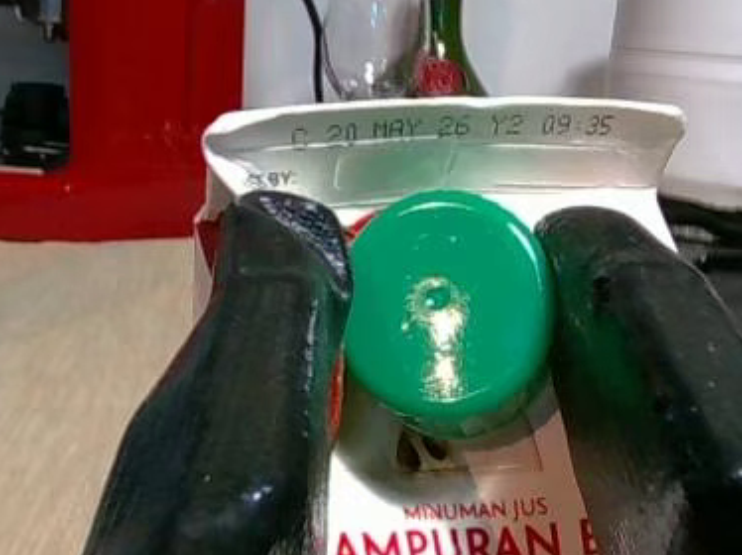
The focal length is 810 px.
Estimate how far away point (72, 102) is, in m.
0.459
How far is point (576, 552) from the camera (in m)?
0.097
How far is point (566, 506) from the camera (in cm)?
9.8
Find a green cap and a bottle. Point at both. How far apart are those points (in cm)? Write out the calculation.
Green cap: at (447, 330), depth ~ 9.3 cm
Bottle: at (443, 72), depth ~ 58.0 cm
Difference in the image plane ~ 10.1 cm
Depth difference = 58.0 - 9.3 = 48.7 cm
Distance = sqrt(difference in the image plane**2 + depth difference**2) = sqrt(10.1**2 + 48.7**2) = 49.7 cm
